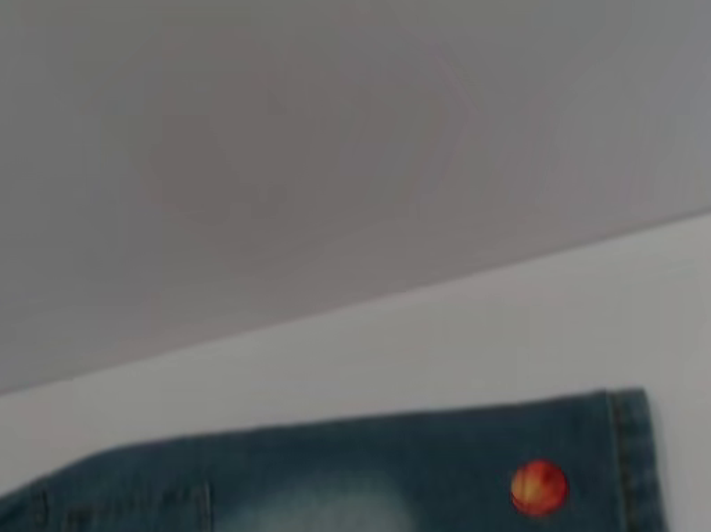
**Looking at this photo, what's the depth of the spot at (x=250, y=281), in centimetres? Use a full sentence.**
The distance between the lens and the spot at (x=250, y=281) is 58.1 cm.

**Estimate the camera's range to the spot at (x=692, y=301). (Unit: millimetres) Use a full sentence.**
From the viewpoint of this photo, the spot at (x=692, y=301) is 437 mm away.

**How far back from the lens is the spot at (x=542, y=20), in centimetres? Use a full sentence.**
Along the camera's viewing axis, the spot at (x=542, y=20) is 39.9 cm out.

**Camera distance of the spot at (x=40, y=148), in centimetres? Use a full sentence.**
From the lens, the spot at (x=40, y=148) is about 51.5 cm away.

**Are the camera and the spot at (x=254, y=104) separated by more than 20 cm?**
Yes

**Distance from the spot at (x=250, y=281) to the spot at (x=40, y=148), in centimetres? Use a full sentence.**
Going straight from the spot at (x=40, y=148) to the spot at (x=250, y=281) covers 15.9 cm.

